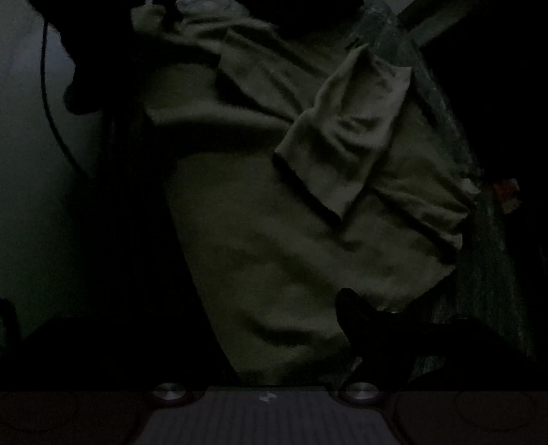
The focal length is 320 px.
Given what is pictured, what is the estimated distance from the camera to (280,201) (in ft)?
0.81

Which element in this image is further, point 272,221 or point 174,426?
point 272,221

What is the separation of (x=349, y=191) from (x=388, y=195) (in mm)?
64

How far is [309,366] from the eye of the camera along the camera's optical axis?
0.720 ft

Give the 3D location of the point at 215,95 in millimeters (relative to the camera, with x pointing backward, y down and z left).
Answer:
(-248, -103, 47)

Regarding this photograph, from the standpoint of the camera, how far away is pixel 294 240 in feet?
0.81

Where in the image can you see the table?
[486, 258]

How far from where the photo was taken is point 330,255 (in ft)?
0.85

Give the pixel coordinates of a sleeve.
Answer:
(347, 136)

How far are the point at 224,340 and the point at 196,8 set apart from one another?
0.33 metres

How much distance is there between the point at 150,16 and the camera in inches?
9.47

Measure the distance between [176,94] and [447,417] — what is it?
9.88 inches

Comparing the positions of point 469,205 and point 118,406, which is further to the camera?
point 469,205

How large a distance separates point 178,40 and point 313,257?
0.22 metres

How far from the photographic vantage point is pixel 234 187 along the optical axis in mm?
229

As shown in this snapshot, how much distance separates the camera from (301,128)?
271 mm

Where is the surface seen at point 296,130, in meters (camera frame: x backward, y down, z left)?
(-0.267, -0.077, -0.019)

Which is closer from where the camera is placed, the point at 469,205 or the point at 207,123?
the point at 207,123

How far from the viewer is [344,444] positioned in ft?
0.14

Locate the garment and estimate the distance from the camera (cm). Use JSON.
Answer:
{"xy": [290, 232], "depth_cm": 24.5}
